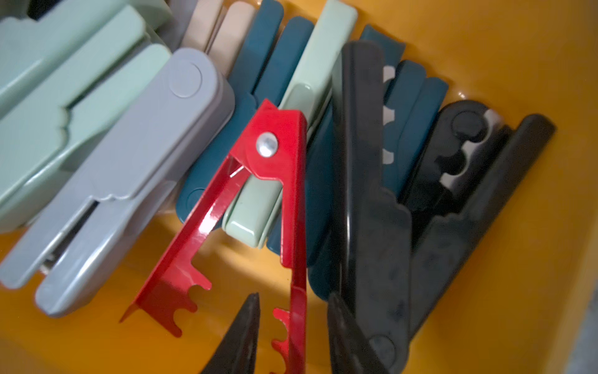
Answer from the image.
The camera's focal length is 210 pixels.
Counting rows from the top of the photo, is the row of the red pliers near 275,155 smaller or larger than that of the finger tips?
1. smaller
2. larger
1
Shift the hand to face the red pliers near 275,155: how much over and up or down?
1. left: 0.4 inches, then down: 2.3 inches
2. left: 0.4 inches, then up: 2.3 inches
2
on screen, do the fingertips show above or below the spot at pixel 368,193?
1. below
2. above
1
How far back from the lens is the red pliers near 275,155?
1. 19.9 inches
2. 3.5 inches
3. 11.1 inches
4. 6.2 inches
2
